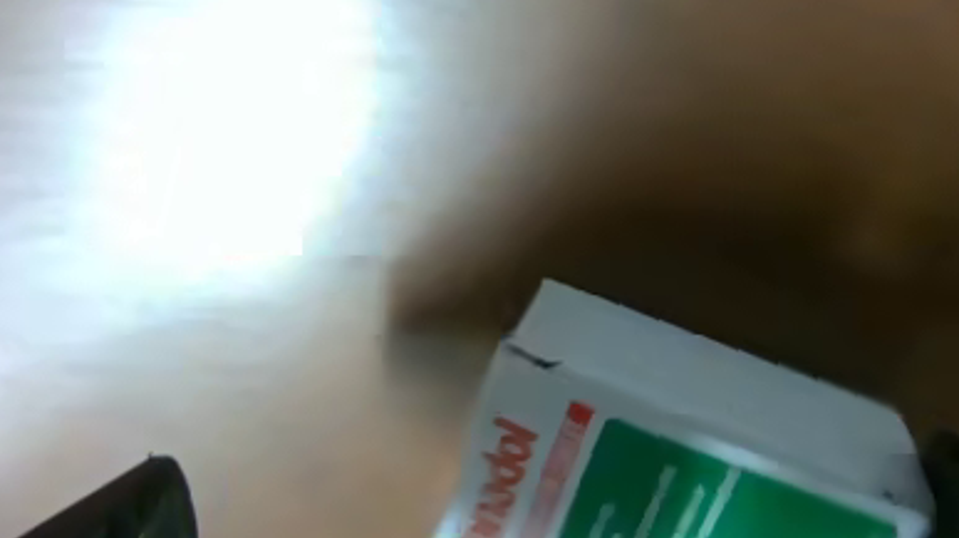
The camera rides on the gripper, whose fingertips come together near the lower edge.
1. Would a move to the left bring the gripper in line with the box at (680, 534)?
No
